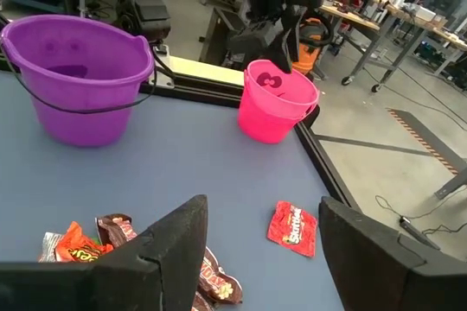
If you index the photo as a matrix with rows counted from the top, does the dark brown candy at 218,285 sit in an earlier row than the red candy wrapper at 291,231?

no

If a vertical crop line were drawn between the dark brown candy at 218,285 and the red candy wrapper, which side, right or left, should you keep to retain the red candy wrapper?

right

If the dark brown candy at 218,285 is to end up where the red candy wrapper is now, must it go left or right in the camera view?

right

If the gripper ignored the item closer to the image's bottom edge, which of the dark brown candy at 218,285 or the red candy wrapper would it pick?

the red candy wrapper

